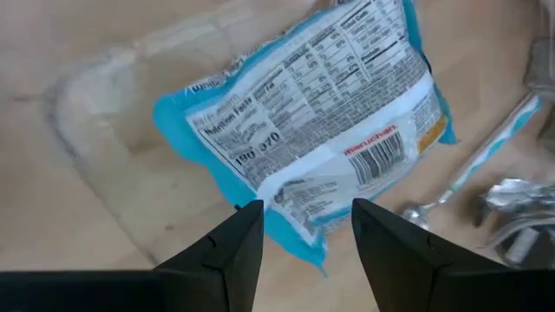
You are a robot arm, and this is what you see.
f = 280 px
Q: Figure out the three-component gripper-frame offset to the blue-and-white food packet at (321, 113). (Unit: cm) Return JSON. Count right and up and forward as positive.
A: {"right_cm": 1.0, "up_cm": 3.0, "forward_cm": 4.0}
